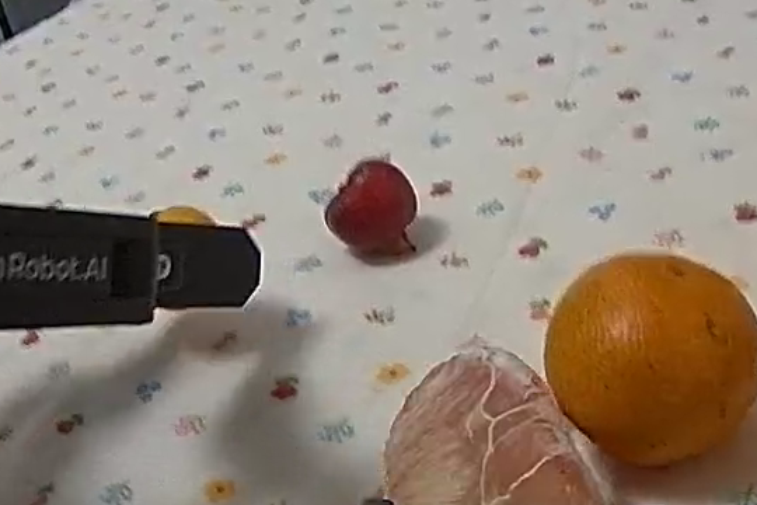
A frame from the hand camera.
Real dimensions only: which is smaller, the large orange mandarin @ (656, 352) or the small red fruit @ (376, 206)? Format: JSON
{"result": "small red fruit"}
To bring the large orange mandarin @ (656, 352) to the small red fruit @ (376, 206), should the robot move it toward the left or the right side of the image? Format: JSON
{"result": "left"}
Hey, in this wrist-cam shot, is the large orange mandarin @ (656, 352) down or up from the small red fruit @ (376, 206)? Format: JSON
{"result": "down"}
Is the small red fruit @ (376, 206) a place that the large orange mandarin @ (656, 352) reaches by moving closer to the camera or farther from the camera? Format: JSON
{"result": "farther"}
